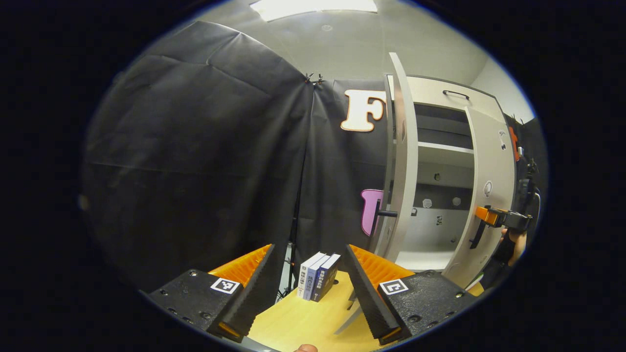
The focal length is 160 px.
Prompt: Is the point at (336, 70) nearer than 1600 mm to the camera or not? (yes/no)
Response: Yes.

Prompt: What depth does the camera see the point at (211, 130) at? Tell me briefly.
Response: Looks like 348 mm.

Prompt: camera to the point at (224, 243) distance pls
Tell me briefly.
Response: Looks like 413 mm.

Prompt: At what distance from the camera does the point at (308, 140) appear? Tell me briefly.
Response: 782 mm from the camera.

Prompt: Depth reading at the point at (274, 231)? Tell me briefly.
Response: I'd estimate 639 mm.

